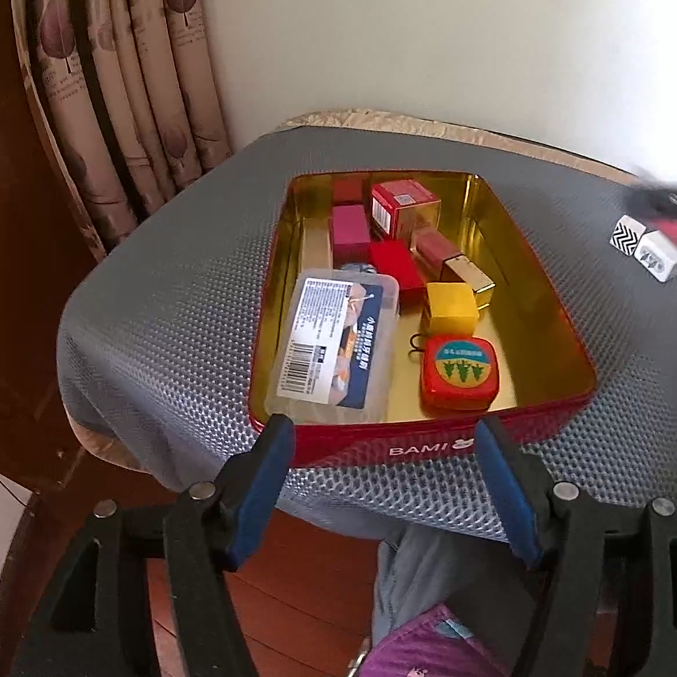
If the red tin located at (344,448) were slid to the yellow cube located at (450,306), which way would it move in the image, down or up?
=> up
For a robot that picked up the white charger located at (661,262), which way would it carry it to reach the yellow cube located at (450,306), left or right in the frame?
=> left
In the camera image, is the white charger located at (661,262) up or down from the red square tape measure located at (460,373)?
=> up
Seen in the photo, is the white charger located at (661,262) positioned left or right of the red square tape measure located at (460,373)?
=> right
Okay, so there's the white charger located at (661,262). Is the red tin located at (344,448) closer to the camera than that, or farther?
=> closer
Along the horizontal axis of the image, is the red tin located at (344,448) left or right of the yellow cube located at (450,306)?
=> left
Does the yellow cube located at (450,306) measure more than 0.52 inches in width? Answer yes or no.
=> yes
